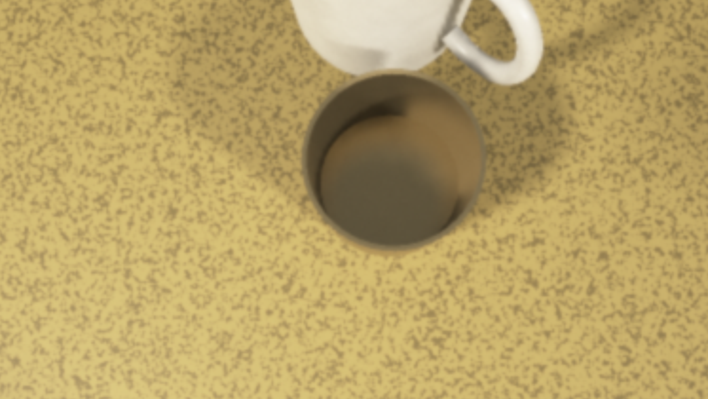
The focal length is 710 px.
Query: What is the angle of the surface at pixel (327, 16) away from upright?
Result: 2°.
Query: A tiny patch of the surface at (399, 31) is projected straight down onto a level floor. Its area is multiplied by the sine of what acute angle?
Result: 2°.
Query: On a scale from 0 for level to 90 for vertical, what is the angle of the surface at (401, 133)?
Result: 0°.
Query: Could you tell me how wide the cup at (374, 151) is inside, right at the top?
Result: 74 mm.
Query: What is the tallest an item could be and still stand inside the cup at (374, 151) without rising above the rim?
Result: 58 mm.
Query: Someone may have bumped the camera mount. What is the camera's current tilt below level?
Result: 81°.
